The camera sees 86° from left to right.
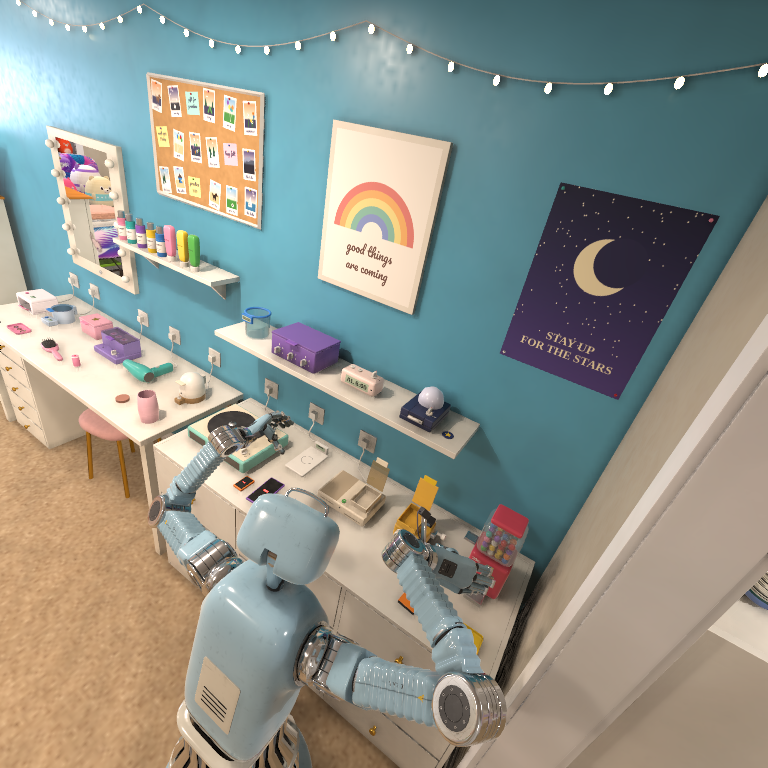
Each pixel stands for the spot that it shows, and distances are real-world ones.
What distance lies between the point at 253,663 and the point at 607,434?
108.7cm

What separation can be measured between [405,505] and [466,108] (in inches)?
53.11

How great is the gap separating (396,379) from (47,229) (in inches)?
101.45

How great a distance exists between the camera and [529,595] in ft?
5.244

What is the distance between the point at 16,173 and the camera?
8.380 ft

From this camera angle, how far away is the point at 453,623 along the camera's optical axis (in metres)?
0.725

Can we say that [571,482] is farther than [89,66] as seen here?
No

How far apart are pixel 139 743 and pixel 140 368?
1493mm

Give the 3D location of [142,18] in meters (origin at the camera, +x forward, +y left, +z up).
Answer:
(1.604, 0.938, 1.419)

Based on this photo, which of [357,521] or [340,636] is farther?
[357,521]

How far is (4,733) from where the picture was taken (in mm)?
1436

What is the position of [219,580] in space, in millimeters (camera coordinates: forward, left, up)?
(931, 371, -443)

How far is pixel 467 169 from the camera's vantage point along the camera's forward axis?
3.859ft

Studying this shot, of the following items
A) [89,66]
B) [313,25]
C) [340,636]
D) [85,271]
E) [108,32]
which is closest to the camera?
[340,636]

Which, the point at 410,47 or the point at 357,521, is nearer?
the point at 410,47

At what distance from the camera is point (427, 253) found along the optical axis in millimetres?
1321

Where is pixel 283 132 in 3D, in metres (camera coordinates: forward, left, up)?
(1.451, 0.353, 0.883)

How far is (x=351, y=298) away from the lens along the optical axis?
5.079 ft

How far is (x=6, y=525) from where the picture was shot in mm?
2083

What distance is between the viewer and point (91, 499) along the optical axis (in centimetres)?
230.0

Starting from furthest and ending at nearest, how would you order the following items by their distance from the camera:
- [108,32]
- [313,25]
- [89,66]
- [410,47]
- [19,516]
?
[19,516]
[89,66]
[108,32]
[313,25]
[410,47]

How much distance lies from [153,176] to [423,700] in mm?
2213

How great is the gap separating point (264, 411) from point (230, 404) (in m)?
0.215
